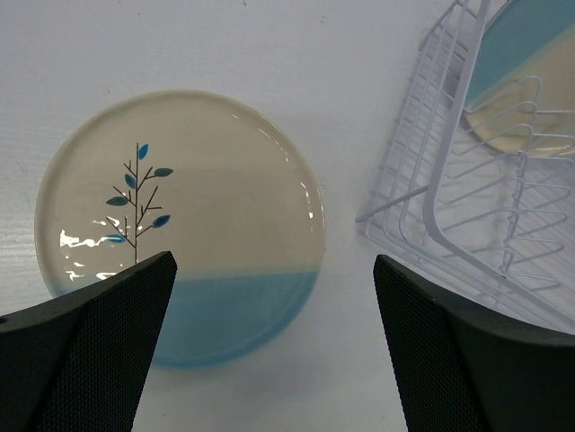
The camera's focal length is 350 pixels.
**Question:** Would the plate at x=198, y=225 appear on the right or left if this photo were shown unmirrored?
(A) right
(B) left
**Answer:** B

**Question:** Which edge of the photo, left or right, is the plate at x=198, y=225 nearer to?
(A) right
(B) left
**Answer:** B

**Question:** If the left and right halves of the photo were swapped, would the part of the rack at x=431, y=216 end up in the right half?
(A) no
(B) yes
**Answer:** A

